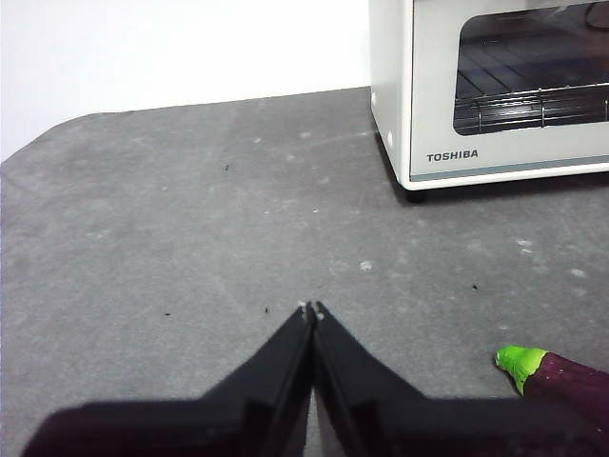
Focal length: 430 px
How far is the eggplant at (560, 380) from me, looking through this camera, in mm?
Depth: 209 mm.
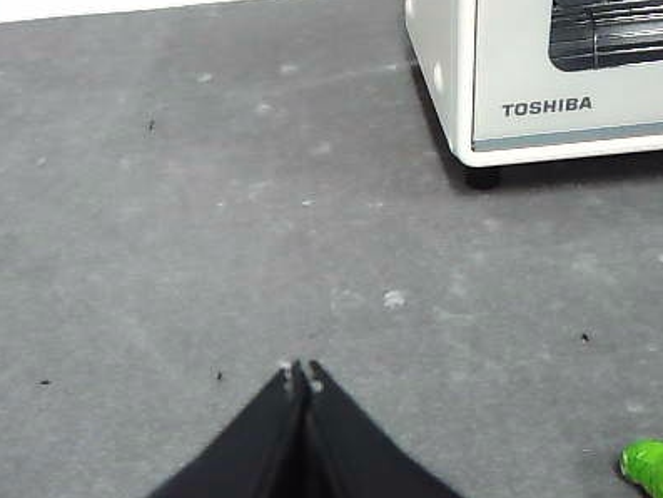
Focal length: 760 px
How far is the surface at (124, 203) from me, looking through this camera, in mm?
Depth: 427 mm.
